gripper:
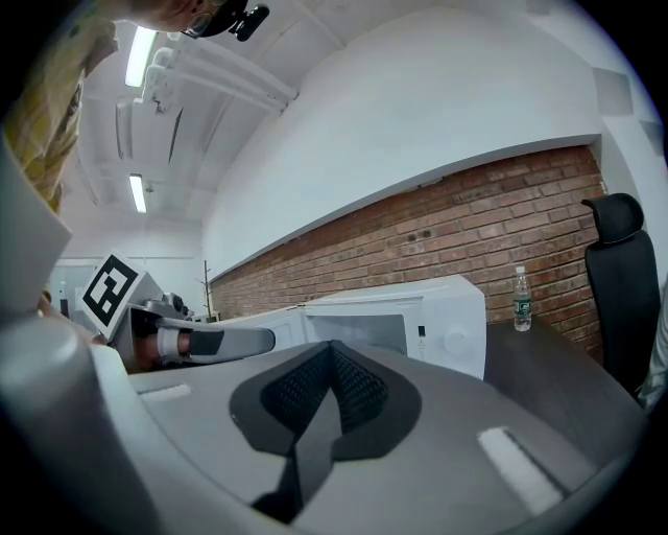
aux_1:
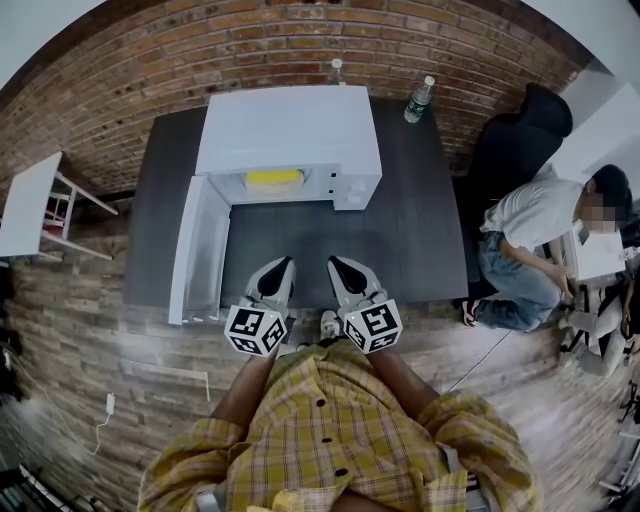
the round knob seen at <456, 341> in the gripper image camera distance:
0.195 metres
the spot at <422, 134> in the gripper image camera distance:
0.529 metres
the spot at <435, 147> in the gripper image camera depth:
0.505 metres
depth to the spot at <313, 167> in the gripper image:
0.912 metres
